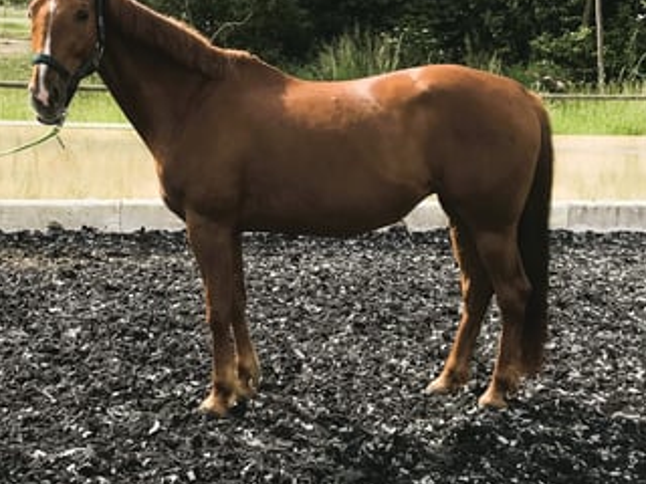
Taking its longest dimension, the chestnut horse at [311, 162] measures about 8.5 feet.
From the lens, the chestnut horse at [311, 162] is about 15.1 feet away.
